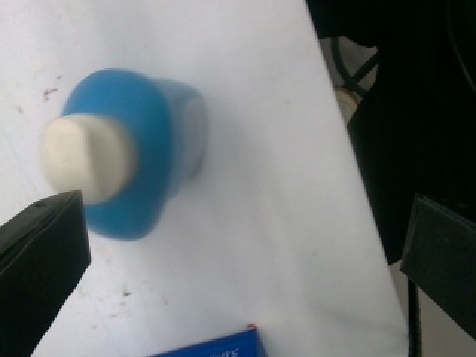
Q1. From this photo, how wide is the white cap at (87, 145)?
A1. 3.2 cm.

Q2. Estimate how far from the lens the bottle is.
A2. 11.9 cm.

